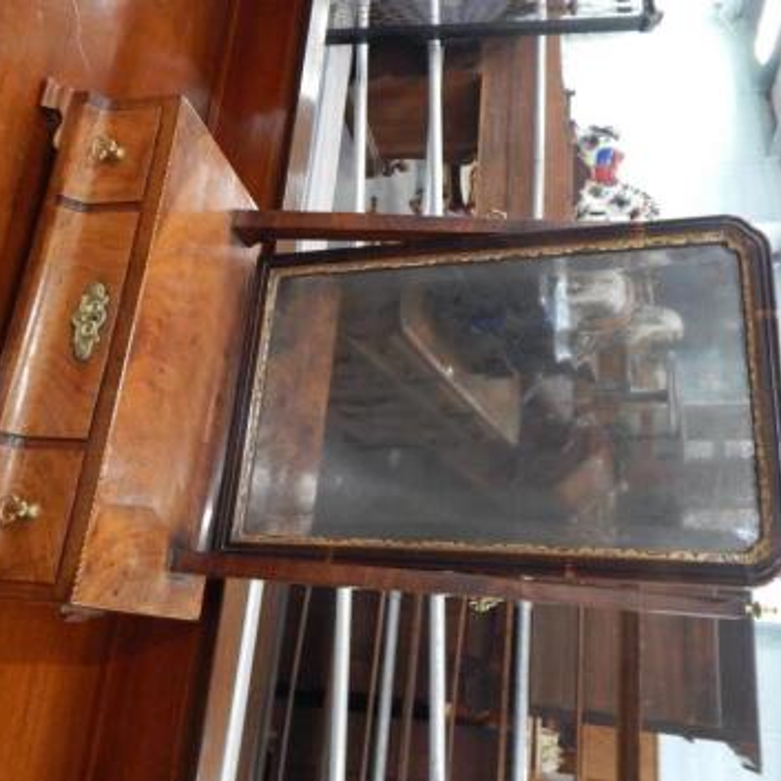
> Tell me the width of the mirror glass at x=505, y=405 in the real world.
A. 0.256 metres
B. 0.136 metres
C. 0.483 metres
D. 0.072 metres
A
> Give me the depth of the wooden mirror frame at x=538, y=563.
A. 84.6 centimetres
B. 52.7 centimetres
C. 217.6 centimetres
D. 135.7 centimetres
A
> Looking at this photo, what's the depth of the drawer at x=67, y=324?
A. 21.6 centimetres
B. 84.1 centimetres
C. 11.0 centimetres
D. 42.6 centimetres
B
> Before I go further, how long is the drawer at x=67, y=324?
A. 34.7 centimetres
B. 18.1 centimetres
B
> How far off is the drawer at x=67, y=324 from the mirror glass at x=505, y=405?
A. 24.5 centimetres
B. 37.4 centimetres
B
